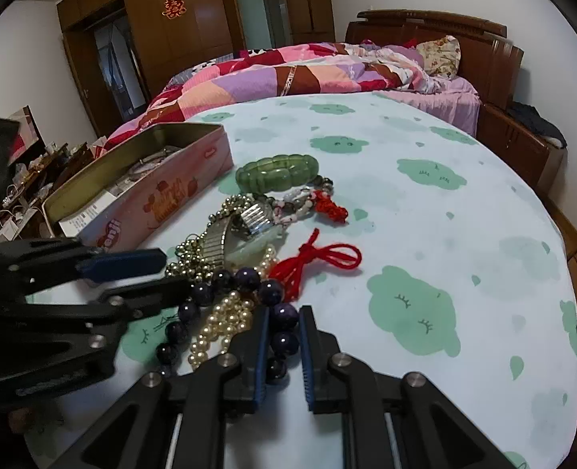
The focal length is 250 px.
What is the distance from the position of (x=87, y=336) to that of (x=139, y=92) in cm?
520.3

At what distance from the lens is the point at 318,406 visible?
2.45 inches

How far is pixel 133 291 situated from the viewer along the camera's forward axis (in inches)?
4.01

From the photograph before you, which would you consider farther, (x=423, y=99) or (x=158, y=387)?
(x=423, y=99)

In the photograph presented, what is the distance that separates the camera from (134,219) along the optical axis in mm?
170

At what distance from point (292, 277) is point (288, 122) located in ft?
0.831

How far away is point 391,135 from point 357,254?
193 mm

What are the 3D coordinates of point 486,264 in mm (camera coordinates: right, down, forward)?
(134, 17, 124)

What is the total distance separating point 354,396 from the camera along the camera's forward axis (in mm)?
57

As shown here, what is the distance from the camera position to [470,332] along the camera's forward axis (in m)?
0.098

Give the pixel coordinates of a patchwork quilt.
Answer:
(288, 78)

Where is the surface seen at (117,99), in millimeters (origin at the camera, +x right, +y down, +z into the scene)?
(-2779, -2320, 2863)

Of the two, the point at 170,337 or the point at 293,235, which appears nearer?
the point at 170,337

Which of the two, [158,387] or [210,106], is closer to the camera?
[158,387]

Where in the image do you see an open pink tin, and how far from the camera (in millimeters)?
(176, 186), 200 millimeters

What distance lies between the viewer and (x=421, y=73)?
0.918m

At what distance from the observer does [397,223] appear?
6.47 inches

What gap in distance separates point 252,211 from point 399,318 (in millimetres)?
118

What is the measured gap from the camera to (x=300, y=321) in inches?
4.15
